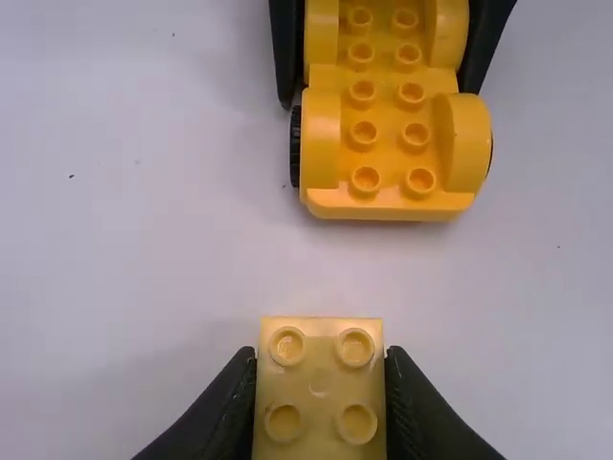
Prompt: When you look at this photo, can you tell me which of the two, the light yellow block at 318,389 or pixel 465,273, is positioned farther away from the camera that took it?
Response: Pixel 465,273

